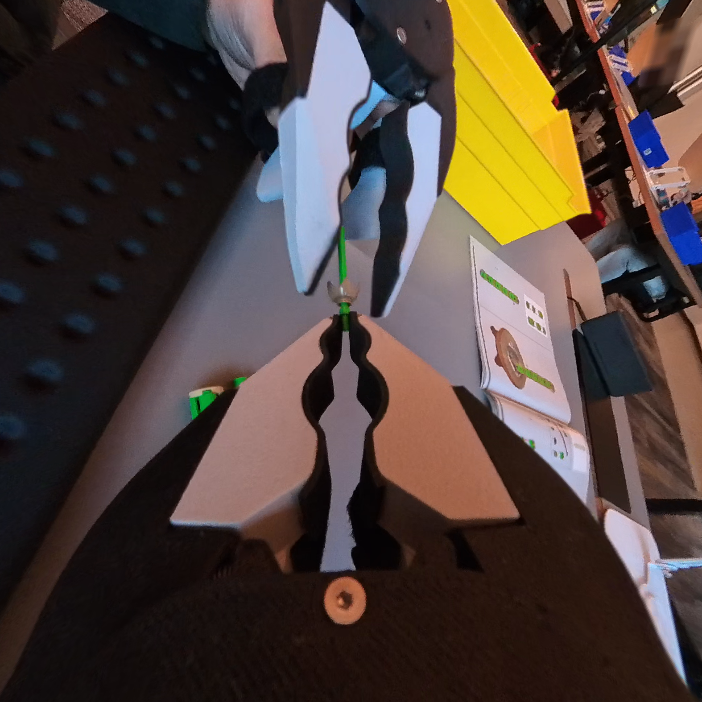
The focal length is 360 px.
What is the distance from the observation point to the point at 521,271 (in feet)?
1.63

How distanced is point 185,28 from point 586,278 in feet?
2.41

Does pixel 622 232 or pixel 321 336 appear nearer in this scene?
pixel 321 336

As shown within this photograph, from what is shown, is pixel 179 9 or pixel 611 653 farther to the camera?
pixel 179 9

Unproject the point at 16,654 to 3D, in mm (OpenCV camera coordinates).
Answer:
(-112, 101, 120)

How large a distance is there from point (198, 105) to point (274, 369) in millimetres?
194

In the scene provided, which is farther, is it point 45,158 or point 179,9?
point 179,9

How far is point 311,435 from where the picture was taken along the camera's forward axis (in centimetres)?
8.2

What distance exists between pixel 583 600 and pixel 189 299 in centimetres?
19.6

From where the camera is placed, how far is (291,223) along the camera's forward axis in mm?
131

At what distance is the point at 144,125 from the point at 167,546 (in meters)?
0.21

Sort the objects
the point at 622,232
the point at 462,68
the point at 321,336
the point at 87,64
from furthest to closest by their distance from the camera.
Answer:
the point at 622,232, the point at 462,68, the point at 87,64, the point at 321,336

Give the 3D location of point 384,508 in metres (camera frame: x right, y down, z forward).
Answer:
(0.007, 0.031, 0.071)

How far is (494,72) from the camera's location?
18.54 inches

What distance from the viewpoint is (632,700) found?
41 millimetres

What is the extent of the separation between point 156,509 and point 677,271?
8.770 feet

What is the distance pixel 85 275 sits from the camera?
0.483ft

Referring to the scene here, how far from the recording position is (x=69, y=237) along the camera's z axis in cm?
14.8

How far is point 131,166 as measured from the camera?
0.17 metres

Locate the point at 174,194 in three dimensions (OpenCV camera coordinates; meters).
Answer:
(-0.090, -0.079, 0.183)

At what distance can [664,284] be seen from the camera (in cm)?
229.1

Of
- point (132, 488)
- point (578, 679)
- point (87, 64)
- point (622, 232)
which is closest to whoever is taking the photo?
point (578, 679)

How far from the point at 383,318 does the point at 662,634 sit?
497 mm
